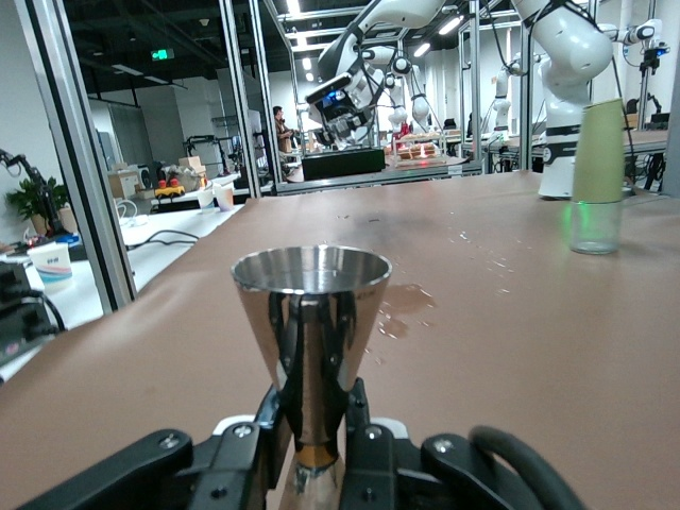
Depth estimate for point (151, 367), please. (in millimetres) about 461 mm
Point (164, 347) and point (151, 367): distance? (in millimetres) about 42 mm
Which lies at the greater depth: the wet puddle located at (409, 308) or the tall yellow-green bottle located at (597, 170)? the tall yellow-green bottle
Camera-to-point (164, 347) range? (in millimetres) about 502 mm
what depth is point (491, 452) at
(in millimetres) about 107 mm
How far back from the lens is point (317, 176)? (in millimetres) about 2397 mm
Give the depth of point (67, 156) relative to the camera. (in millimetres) about 542 mm
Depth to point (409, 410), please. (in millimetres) about 344 mm
